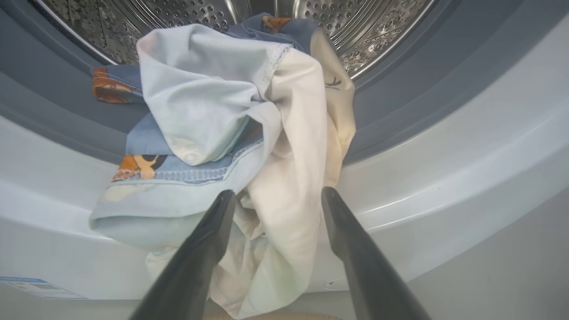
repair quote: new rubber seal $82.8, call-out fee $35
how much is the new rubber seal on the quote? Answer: the new rubber seal is $82.8.
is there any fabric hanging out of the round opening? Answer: yes, there is
What is the distance between the camera and the surface at (309, 167)? Tell me briefly. Answer: About 10.2 cm from the camera.
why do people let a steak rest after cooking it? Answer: resting helps the meat hold onto its juices when you slice it.
Which of the surface at (344, 234) and the surface at (54, 90) is at the greater distance from the camera? Answer in a sentence. Answer: The surface at (54, 90) is deeper.
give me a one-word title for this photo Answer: laundry
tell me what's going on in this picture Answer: a gripper is positioned in front of a washing machine with a bundle of pale blue and cream fabric spilling out of its opening.
The drum @ (378, 22): how much farther than the surface at (266, 184)? Tell me briefly. Answer: About 28.5 cm further away.
